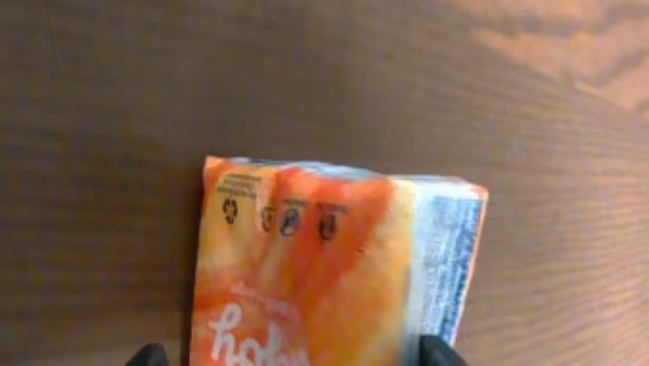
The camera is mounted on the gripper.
sensor-to-spot at pixel column 257, row 271 distance:
104 millimetres.
nearer to lens (the spot at pixel column 138, row 361 / the spot at pixel column 609, row 131):
The spot at pixel column 138, row 361.
the spot at pixel column 604, row 184 distance from the spot at pixel column 517, row 6:
102 millimetres.
